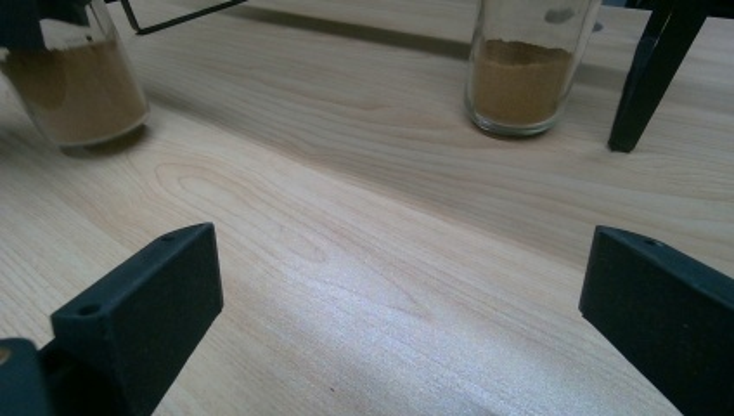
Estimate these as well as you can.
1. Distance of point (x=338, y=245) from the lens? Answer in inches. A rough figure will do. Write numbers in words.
Nine inches
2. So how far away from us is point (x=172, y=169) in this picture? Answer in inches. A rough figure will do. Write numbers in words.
Twelve inches
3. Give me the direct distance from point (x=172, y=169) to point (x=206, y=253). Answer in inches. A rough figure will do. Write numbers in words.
Ten inches
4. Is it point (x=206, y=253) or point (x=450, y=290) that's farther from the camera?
Point (x=450, y=290)
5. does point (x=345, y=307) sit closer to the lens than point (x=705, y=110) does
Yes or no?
Yes
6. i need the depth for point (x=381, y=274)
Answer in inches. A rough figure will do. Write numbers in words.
Nine inches
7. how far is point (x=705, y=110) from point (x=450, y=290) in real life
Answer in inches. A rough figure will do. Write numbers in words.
Thirteen inches
